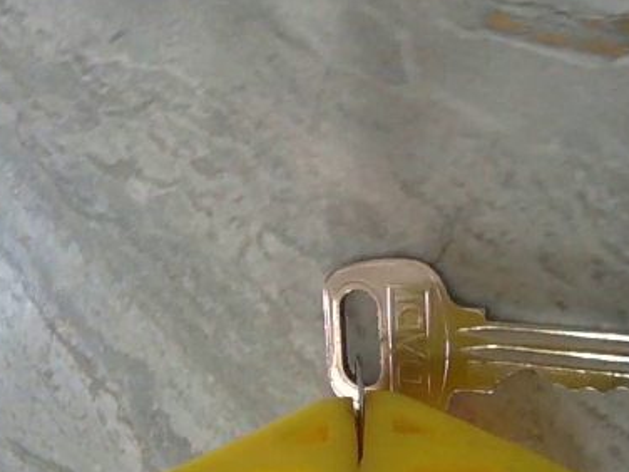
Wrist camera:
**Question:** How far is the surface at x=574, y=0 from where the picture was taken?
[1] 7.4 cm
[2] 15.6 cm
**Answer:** [1] 7.4 cm

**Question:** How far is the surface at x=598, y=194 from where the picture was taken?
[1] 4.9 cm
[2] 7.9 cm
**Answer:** [2] 7.9 cm

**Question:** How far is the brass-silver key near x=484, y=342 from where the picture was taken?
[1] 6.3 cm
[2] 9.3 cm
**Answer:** [2] 9.3 cm

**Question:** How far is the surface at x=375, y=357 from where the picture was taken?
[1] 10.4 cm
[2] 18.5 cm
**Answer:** [1] 10.4 cm

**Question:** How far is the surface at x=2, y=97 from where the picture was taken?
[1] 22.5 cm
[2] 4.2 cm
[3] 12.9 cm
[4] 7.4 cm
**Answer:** [3] 12.9 cm

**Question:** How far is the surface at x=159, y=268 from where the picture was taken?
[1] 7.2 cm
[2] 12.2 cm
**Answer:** [2] 12.2 cm

